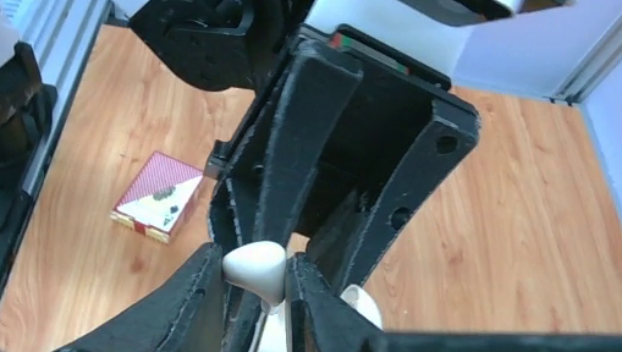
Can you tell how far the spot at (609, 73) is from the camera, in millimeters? About 811 millimeters.
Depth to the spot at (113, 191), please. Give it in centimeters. About 55 centimeters.
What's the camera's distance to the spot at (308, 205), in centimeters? About 23 centimeters.
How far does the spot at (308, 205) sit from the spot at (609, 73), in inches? About 29 inches.
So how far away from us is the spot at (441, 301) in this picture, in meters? About 0.57 meters.
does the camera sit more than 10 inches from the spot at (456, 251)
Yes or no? Yes.
